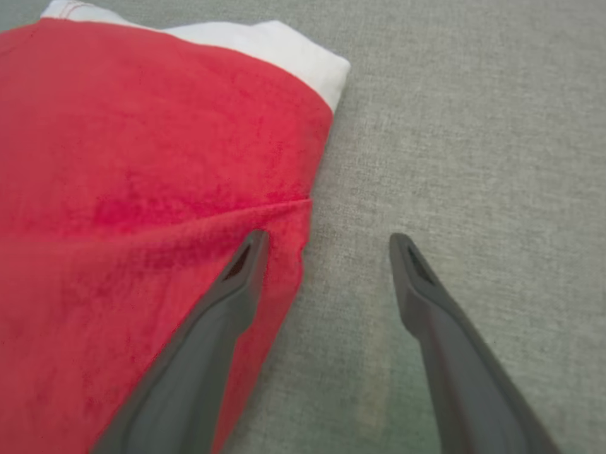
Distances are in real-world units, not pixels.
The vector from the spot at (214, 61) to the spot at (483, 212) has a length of 11.2 cm.
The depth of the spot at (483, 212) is 11.4 cm.
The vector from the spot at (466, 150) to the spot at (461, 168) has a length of 0.9 cm.
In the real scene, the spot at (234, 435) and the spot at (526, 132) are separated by 16.2 cm, point to point.
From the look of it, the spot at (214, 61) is 10.7 cm from the camera.
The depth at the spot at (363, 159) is 13.0 cm.
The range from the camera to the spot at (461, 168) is 12.2 cm.
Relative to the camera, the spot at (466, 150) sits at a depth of 12.4 cm.
